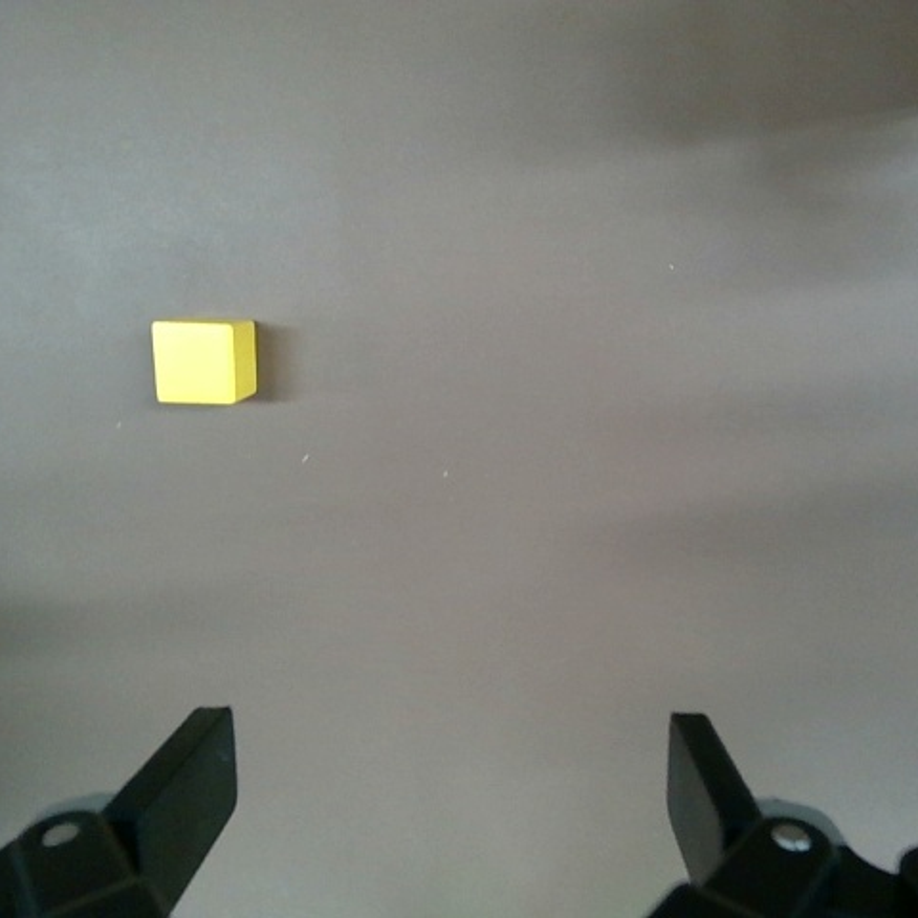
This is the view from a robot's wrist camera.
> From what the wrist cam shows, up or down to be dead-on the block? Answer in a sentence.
Shift up.
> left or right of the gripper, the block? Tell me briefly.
Left for the block.
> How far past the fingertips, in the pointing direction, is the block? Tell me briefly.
Something like 12.1 inches.
